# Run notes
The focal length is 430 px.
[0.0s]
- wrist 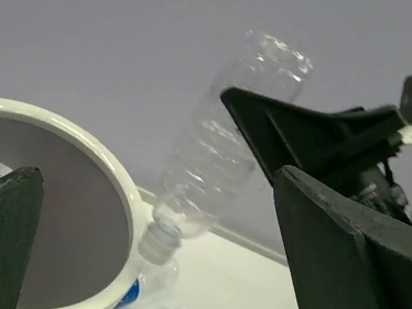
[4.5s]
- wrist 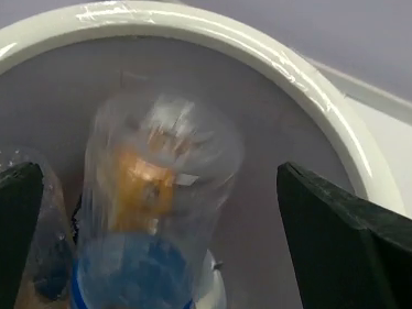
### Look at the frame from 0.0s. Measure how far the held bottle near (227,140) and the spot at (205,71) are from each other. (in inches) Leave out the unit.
18.0

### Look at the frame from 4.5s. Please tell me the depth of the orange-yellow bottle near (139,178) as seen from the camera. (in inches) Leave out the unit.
11.9

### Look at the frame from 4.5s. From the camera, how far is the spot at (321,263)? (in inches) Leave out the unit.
4.4

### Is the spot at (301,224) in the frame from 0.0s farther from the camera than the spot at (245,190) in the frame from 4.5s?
no

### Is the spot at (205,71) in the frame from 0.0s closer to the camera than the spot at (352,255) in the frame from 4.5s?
no

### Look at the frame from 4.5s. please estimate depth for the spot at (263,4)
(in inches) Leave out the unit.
22.8

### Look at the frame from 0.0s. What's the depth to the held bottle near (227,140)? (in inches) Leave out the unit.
12.6

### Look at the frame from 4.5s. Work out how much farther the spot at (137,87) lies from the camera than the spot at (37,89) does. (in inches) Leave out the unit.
1.5

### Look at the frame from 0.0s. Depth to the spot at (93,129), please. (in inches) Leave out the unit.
32.4

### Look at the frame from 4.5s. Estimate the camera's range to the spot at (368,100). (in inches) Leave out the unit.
24.2

